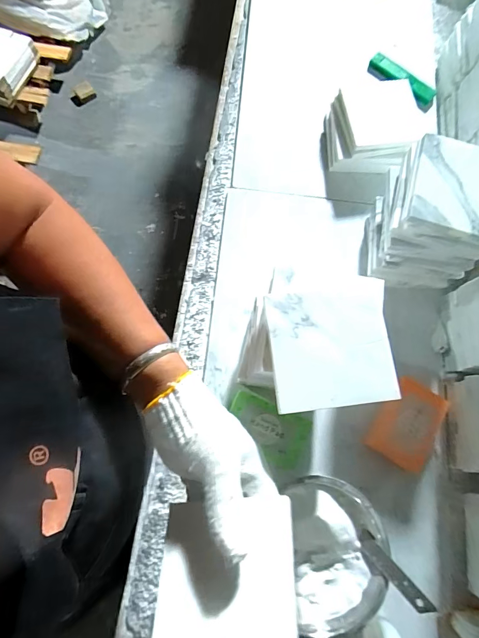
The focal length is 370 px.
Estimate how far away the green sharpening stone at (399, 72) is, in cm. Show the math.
Edges: (370, 59), (432, 103)
Actual span ≈ 11.2 cm
Span in pixels = √((432 − 370)² + (103 − 59)²) = 76 px
Depth = focal length × actual span ÷ span in pixels = 370 × 11.2 ÷ 76 = 54.5 cm
